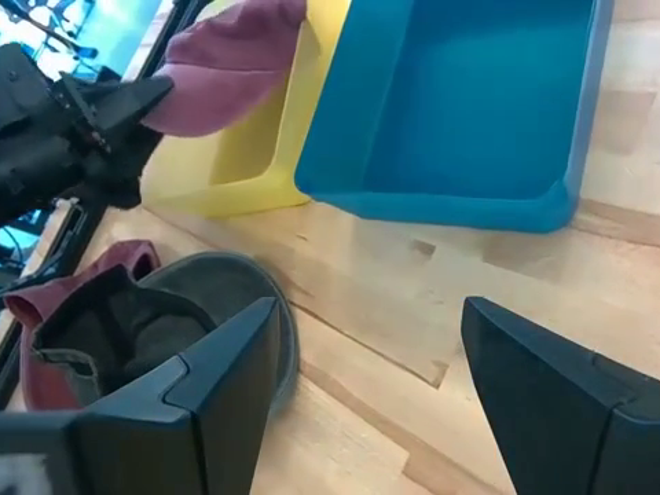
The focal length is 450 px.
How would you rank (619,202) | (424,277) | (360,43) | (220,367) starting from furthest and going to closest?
(360,43)
(424,277)
(619,202)
(220,367)

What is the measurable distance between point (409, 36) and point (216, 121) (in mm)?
192

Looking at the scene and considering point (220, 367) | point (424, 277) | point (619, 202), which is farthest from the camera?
point (424, 277)

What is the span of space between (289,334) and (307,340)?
1.7 centimetres

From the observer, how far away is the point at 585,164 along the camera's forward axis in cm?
27.3

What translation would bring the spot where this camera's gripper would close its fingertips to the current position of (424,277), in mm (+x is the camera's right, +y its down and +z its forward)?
(54, 2, 207)

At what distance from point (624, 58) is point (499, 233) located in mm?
135

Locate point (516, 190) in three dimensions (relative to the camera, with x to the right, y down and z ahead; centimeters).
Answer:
(12.5, -3.8, 29.6)

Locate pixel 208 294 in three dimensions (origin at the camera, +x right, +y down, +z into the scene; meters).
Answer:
(-0.109, 0.043, 0.403)

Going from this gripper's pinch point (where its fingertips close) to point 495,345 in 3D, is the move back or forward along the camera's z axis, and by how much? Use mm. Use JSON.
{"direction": "back", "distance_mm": 21}

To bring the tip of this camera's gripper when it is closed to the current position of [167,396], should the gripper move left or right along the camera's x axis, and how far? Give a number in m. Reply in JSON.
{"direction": "left", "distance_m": 0.035}

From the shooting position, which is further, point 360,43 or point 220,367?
point 360,43

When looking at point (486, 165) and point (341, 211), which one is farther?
point (341, 211)

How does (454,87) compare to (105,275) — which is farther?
(105,275)

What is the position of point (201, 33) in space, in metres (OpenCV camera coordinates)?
(-0.106, -0.176, 0.368)

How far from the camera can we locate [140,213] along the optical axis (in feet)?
1.965

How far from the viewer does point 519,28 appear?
1.108 feet

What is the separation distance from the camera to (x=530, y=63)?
0.322m

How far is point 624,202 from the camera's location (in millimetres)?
253

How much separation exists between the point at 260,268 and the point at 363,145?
0.451 feet

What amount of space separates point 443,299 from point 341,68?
0.204 meters

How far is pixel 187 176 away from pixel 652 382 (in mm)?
551

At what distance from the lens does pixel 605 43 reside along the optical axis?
28.5cm

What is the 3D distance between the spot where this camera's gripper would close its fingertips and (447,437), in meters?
0.198

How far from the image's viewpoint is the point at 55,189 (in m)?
0.341

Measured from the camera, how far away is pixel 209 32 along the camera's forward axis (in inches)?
14.56

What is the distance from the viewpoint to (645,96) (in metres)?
0.264
